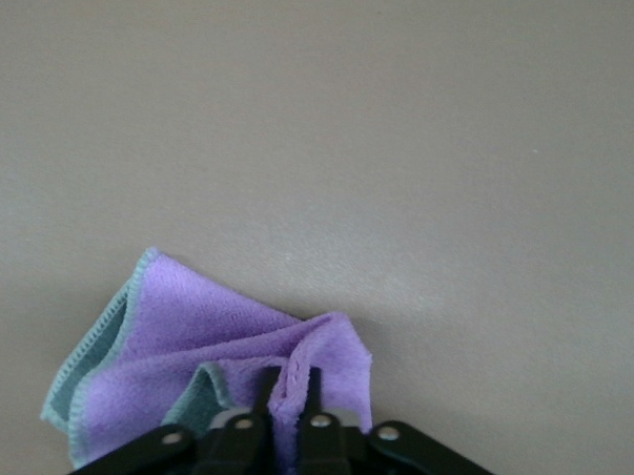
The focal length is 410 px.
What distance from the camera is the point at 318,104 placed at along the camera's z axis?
0.200 meters

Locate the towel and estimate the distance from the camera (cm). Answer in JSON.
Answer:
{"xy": [207, 349], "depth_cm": 16.8}

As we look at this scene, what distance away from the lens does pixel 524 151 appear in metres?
0.199

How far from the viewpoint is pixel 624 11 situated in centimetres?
21.3

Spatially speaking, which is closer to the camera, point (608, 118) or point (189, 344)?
point (189, 344)

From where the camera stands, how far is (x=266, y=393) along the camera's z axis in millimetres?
137

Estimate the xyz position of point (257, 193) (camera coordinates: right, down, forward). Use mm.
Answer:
(-28, -21, 192)

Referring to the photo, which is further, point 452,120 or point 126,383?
point 452,120

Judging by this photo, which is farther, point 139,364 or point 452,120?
point 452,120

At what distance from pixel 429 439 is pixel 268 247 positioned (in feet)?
0.357

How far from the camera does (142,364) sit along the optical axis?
6.51 inches

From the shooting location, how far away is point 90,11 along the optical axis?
204 millimetres

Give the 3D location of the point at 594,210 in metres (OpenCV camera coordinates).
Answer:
(0.135, -0.013, 0.195)

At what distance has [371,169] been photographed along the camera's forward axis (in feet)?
0.642

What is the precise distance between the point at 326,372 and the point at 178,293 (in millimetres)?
73

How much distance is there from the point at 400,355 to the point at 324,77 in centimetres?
13.9

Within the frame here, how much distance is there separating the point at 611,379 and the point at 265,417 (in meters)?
0.163

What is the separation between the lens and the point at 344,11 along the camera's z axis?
0.209 metres
